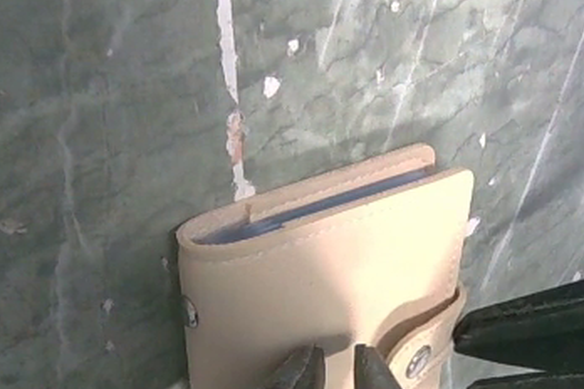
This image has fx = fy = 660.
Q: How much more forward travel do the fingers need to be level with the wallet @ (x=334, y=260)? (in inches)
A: 0.5 in
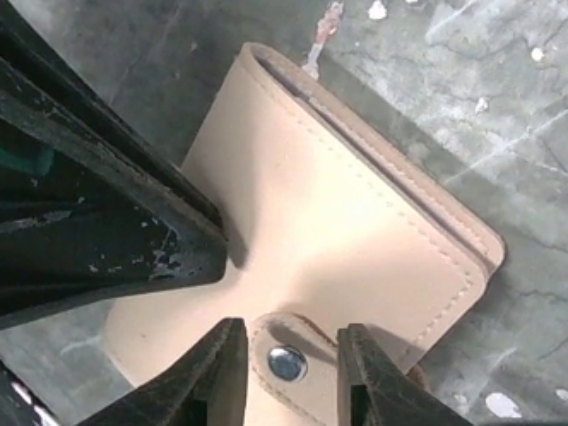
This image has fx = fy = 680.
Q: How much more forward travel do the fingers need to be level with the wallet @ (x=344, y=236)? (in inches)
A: 0.6 in
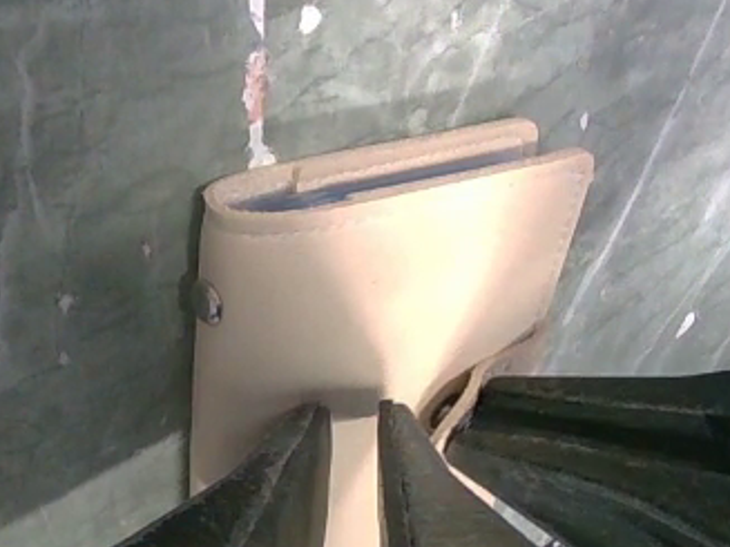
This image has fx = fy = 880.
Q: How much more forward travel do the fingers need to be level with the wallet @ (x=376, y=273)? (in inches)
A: 0.4 in
